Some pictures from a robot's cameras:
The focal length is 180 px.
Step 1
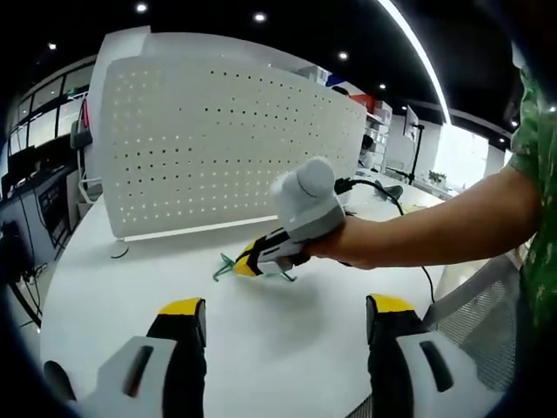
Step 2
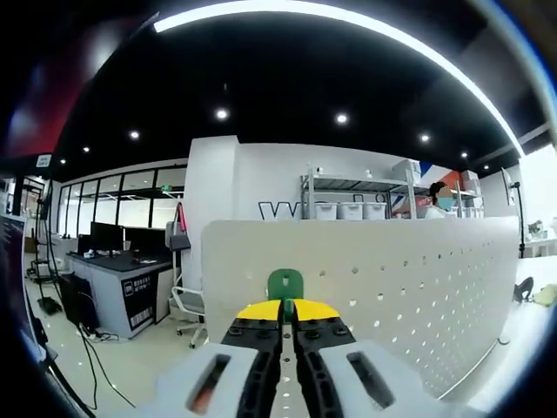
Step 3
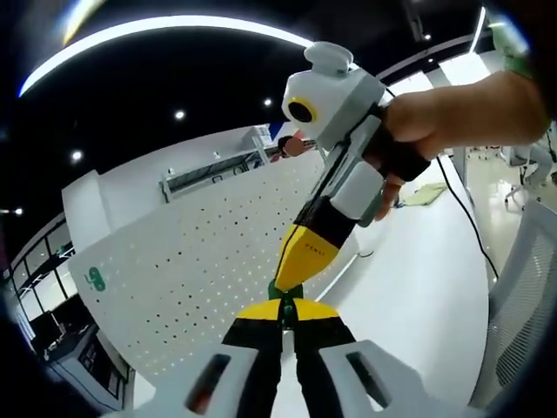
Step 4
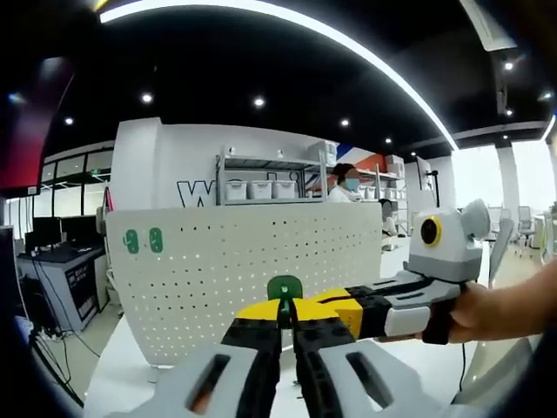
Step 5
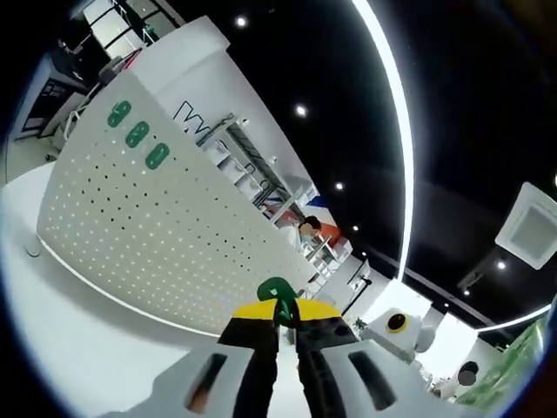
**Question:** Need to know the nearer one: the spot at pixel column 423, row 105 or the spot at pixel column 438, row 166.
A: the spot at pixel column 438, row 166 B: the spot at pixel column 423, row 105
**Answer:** B

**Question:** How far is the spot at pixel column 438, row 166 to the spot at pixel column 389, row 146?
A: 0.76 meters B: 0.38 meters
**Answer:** A

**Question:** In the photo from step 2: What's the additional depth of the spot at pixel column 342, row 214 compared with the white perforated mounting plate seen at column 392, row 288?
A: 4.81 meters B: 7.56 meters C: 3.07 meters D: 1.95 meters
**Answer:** D

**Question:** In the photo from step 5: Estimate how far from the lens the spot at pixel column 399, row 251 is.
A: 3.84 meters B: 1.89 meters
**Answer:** A

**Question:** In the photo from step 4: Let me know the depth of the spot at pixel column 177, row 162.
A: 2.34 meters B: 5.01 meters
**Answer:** A

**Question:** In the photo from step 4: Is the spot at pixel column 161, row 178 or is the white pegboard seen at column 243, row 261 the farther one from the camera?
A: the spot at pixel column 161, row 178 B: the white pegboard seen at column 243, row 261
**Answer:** A

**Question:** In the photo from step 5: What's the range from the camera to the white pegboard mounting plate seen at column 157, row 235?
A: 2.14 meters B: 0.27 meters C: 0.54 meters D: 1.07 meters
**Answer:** B

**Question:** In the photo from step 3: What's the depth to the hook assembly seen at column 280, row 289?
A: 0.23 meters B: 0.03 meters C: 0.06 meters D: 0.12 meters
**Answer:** D

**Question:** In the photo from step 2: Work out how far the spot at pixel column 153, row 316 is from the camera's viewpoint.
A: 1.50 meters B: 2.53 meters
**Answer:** A

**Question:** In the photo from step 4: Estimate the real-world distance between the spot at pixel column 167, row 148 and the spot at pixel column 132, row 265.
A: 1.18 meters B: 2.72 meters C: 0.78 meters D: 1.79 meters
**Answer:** B

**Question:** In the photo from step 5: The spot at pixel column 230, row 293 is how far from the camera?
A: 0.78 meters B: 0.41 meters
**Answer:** B

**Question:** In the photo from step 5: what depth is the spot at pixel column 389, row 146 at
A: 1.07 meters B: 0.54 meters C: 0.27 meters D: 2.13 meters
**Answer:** D

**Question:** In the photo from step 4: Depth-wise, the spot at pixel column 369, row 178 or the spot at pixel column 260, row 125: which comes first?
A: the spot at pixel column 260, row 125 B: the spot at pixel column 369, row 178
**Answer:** A

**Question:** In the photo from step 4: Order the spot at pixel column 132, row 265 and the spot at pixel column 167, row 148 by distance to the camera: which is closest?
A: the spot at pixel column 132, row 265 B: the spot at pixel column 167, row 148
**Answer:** A

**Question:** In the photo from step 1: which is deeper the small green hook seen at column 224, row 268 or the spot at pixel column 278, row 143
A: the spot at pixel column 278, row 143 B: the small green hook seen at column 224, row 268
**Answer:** A

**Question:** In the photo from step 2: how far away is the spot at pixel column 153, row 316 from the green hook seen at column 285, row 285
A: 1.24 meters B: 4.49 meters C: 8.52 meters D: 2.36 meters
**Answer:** D

